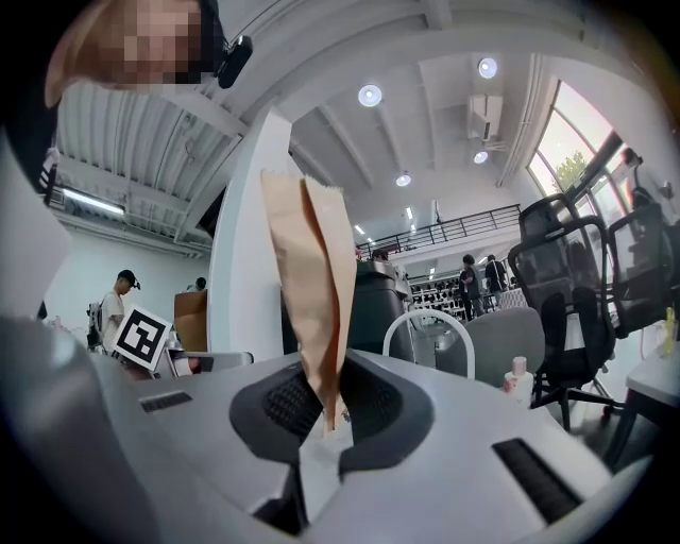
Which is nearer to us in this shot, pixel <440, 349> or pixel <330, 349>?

pixel <330, 349>

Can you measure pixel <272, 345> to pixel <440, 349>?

roughly 69.5 cm

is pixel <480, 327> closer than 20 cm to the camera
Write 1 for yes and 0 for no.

0

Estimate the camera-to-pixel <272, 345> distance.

roughly 59.7 cm

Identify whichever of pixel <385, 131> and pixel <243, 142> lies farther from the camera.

pixel <385, 131>

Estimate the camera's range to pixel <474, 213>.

roughly 431.3 cm

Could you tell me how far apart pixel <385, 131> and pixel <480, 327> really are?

roughly 545.3 cm

